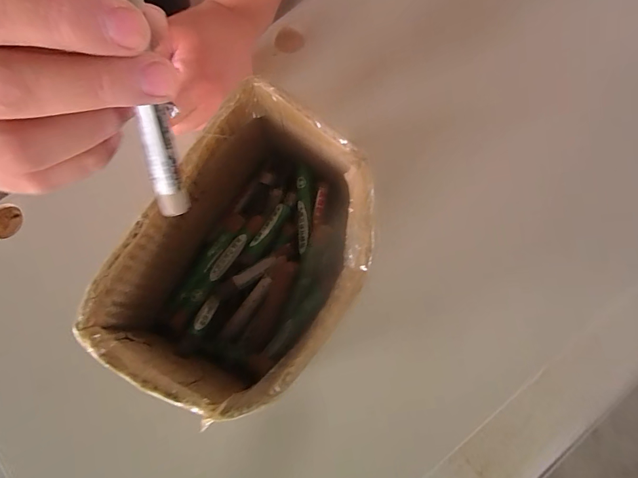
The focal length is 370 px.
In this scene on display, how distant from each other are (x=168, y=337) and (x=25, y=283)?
0.199 meters

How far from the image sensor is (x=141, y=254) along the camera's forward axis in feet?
0.770

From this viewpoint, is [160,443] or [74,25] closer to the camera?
[74,25]

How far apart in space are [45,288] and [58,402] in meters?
0.116

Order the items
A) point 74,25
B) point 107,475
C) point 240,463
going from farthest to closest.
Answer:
point 240,463 → point 107,475 → point 74,25

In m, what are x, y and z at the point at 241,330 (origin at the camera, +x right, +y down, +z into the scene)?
(-0.064, 0.075, 0.304)

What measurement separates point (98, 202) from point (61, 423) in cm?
24.6

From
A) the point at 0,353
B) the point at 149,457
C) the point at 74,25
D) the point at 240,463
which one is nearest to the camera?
the point at 74,25

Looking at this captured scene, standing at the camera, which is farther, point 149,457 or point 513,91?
point 513,91

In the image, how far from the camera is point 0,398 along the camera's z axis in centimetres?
32.5

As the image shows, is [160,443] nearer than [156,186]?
No

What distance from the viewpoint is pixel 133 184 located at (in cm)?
49.7

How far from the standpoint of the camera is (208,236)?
0.306m

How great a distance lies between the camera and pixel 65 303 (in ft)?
1.324

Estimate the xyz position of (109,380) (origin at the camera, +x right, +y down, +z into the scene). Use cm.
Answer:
(-24.7, 16.7, 43.5)

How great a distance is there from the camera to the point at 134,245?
8.87 inches

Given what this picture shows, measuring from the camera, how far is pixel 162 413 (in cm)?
49.3

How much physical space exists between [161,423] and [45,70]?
488 millimetres

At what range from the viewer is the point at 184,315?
11.42 inches

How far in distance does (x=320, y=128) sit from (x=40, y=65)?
0.155m

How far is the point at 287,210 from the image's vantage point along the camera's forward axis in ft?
1.000

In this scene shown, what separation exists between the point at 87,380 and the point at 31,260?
144 millimetres

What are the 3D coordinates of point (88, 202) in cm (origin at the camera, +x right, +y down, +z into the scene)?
(-27.8, -4.4, 44.5)
